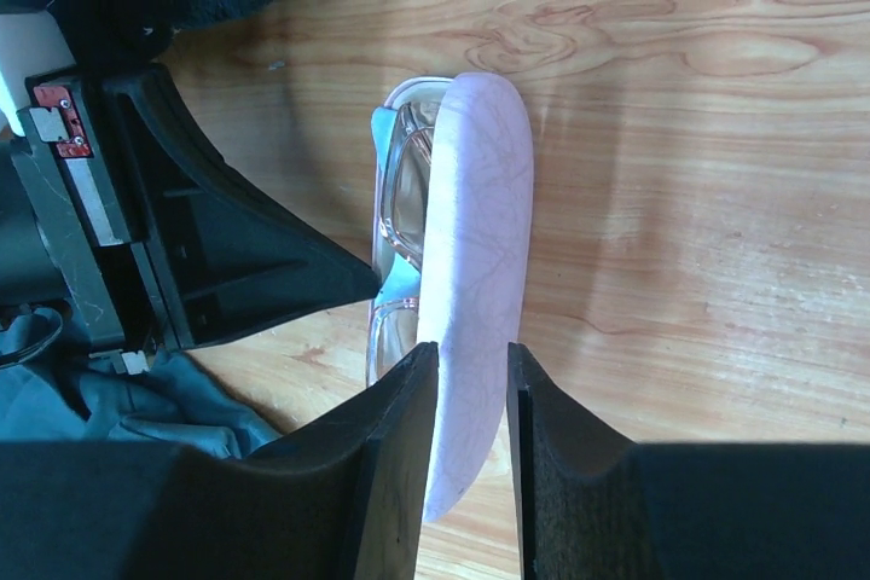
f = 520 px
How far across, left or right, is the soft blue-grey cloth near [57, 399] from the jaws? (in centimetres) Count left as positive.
+25.1
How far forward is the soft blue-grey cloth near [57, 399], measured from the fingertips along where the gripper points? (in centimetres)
6.3
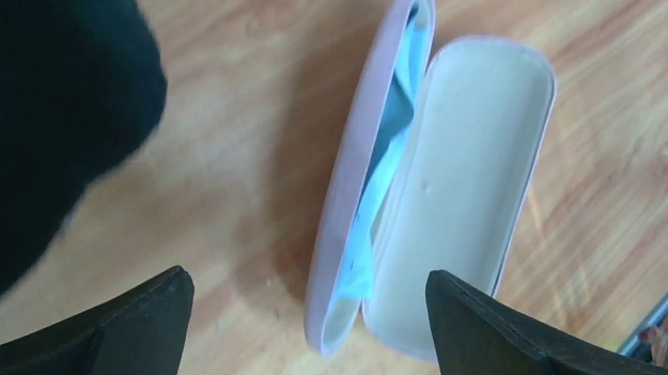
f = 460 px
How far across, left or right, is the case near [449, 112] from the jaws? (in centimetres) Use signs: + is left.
-7.1
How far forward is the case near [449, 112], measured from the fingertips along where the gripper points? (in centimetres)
11.4
